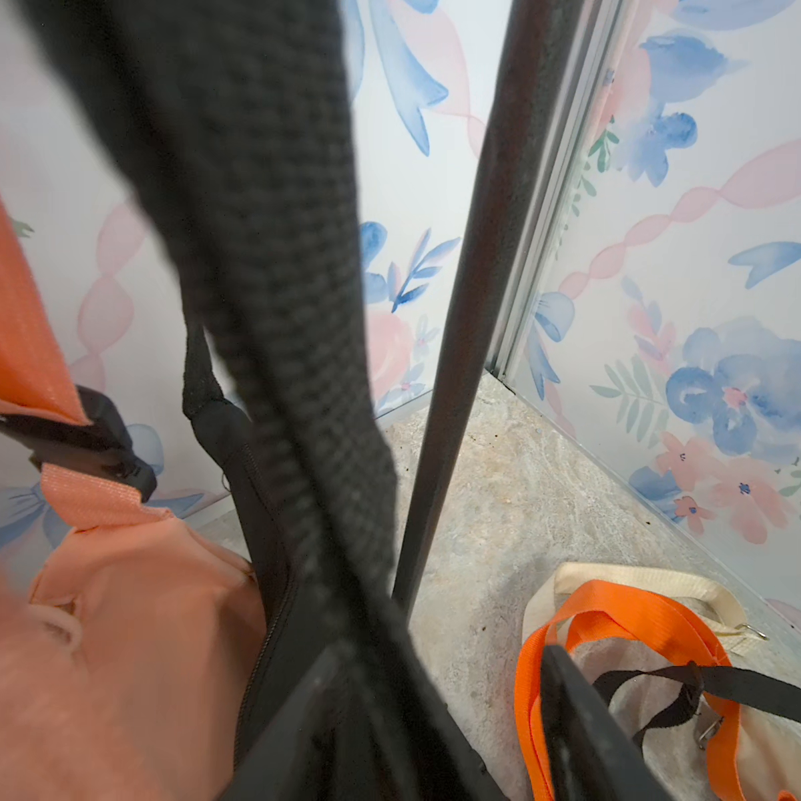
**Say the move that gets the fingers lined up with the black webbing strap at pixel (750, 688). Measure in millimeters. Number only. Use signs: + is right and up.**
[222, -230]

**How far forward is the black webbing strap at pixel (750, 688), measured from the fingertips along where the gripper points (millimeters)? Number only.**
142

**I want to know the distance between the gripper fingertips and the orange webbing strap at pixel (612, 610). Measure in millimeters. Number only.**
307

